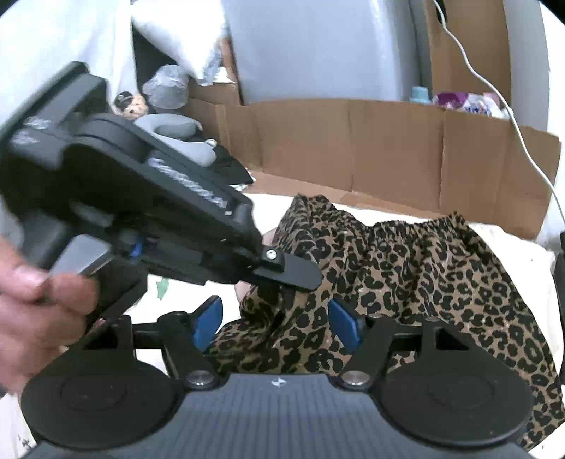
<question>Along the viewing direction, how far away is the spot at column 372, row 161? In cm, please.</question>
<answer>roughly 53.7 centimeters</answer>
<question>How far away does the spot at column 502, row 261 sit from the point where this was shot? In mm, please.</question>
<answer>roughly 309 millimeters</answer>
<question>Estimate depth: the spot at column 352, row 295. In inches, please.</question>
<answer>roughly 12.7 inches</answer>
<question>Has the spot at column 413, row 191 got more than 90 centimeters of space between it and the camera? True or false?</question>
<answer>false</answer>
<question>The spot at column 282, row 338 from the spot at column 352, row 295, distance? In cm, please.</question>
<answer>roughly 10.6 centimeters</answer>
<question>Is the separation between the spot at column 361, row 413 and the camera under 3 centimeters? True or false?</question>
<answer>false</answer>
